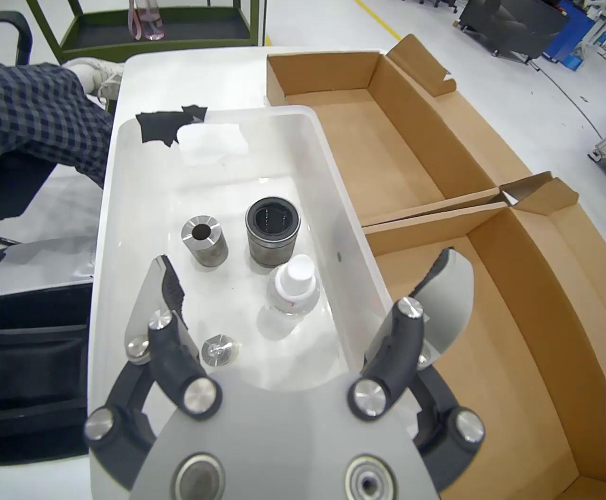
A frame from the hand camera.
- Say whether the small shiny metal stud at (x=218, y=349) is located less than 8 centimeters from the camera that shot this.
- No.
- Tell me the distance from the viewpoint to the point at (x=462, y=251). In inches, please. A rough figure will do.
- ~12 inches.
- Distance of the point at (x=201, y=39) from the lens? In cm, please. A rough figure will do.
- ~78 centimeters.
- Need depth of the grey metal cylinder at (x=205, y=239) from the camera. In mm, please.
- ~216 millimeters.
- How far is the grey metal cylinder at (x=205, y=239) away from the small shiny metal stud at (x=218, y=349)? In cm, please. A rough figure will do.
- ~10 centimeters.
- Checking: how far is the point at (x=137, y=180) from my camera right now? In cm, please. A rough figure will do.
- ~24 centimeters.
